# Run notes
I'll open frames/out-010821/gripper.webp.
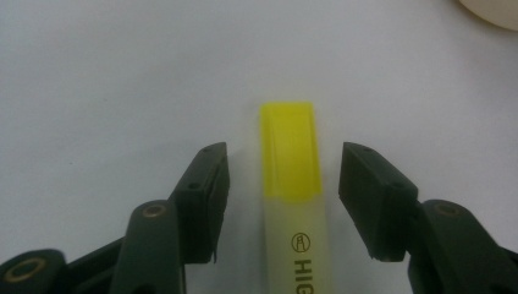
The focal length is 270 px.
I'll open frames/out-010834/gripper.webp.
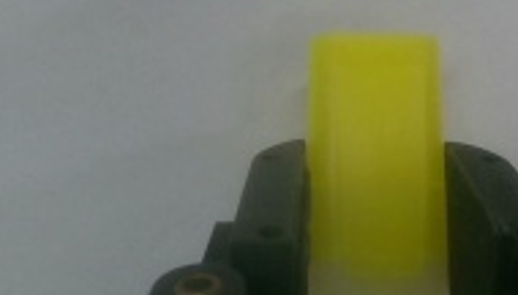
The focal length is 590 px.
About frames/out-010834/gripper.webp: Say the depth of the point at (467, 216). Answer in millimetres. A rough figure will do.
78 mm
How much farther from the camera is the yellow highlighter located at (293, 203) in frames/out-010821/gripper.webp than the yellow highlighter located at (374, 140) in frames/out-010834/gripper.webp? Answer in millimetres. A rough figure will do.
20 mm
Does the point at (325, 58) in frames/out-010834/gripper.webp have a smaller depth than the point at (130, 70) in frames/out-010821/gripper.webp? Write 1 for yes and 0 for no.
1
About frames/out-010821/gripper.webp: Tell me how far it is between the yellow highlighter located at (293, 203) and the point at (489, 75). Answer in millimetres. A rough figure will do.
131 mm
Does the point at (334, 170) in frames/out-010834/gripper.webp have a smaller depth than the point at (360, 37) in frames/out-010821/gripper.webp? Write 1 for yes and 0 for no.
1
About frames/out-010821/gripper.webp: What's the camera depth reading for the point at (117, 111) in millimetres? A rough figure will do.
119 mm
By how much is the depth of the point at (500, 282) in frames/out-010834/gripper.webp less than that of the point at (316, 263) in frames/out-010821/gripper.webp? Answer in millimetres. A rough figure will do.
32 mm
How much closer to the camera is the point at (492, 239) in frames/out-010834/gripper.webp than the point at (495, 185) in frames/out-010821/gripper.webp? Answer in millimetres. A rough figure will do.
61 mm
